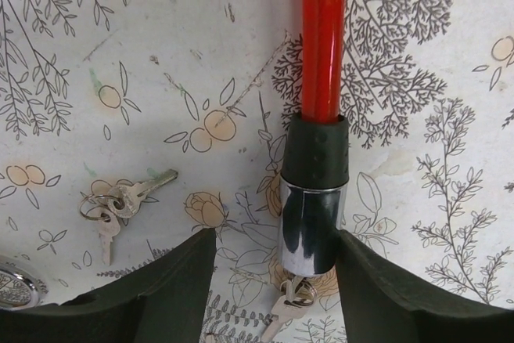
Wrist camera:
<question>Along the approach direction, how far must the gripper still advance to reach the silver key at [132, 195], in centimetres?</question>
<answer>approx. 0.8 cm</answer>
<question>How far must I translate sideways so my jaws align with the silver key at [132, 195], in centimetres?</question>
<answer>6.0 cm left</answer>
